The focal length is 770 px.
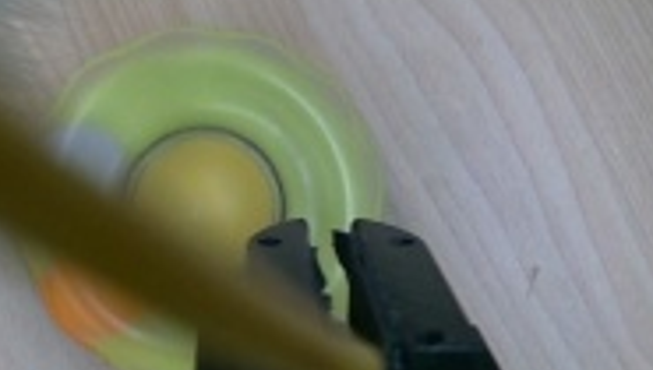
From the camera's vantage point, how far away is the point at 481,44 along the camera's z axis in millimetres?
255

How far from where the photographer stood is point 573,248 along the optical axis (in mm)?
254

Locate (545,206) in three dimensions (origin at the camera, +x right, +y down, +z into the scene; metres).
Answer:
(0.070, 0.007, 0.254)

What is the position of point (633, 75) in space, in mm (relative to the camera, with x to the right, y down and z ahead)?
(101, -36, 264)

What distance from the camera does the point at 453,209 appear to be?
24.8 cm

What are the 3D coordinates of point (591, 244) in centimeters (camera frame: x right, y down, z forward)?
(8.5, 2.0, 25.6)

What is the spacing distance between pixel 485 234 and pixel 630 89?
0.228 feet

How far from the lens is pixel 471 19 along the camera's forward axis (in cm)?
25.5

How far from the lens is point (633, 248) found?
0.847ft

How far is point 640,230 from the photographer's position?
25.9 centimetres

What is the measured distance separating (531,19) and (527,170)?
50mm

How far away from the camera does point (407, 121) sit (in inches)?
9.77

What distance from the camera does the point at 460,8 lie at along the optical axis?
255 mm

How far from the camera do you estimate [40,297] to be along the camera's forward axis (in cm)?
22.3
